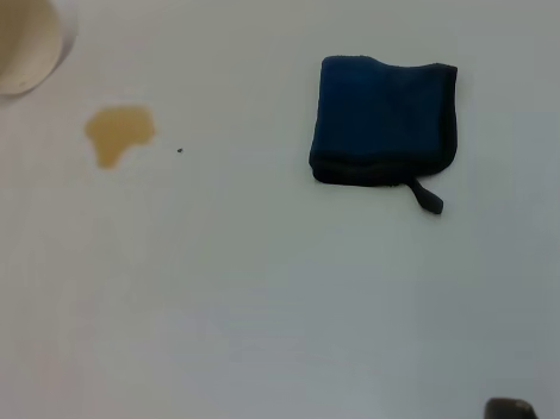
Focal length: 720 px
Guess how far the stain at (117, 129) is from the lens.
From the lens, the stain at (117, 129) is about 58.4 centimeters away.
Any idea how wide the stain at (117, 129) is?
The stain at (117, 129) is approximately 5.2 centimeters in width.
